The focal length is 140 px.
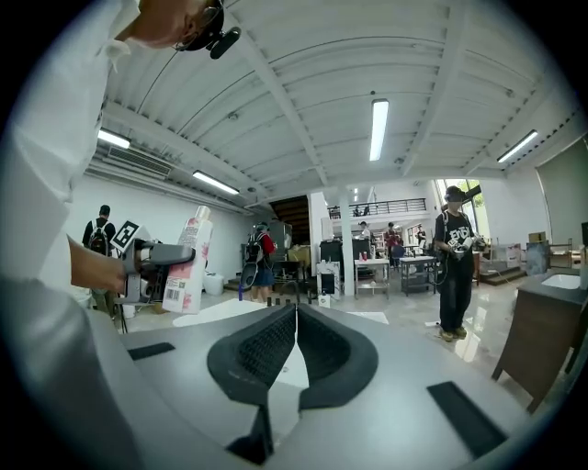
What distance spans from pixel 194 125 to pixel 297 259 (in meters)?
3.378

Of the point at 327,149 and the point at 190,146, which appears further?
the point at 327,149

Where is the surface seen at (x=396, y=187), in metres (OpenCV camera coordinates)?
(3.675, -1.764, 4.320)

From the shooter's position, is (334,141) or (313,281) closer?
(334,141)

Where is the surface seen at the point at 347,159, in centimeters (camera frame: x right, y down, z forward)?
(106.8, -159.6, 259.0)

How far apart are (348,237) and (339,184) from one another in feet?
4.344

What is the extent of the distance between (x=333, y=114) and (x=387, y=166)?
6.585 feet

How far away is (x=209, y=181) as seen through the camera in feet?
7.913

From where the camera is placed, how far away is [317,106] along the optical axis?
4.666 ft

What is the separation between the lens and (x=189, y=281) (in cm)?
19.7

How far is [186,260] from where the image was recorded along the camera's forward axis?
0.196 m

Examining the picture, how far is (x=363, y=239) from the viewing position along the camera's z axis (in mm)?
3230

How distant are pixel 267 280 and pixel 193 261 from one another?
2325 mm

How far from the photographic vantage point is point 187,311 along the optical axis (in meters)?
0.179

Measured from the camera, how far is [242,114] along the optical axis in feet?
4.753

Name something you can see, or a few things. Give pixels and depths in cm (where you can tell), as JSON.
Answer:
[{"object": "standing person", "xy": [454, 262]}, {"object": "tube light", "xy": [378, 129], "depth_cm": 139.2}]

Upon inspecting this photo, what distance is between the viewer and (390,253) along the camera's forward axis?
3804 millimetres
